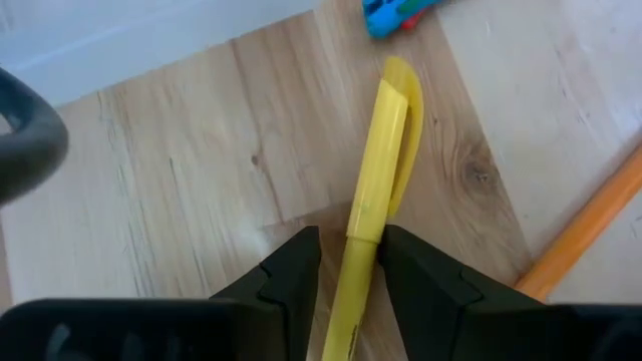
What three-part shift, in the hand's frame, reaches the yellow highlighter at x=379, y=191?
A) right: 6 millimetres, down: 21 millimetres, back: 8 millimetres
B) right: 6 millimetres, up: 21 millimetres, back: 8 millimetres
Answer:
B) right: 6 millimetres, up: 21 millimetres, back: 8 millimetres
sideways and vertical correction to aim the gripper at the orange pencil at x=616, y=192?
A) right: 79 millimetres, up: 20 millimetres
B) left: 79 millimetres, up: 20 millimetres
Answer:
A) right: 79 millimetres, up: 20 millimetres
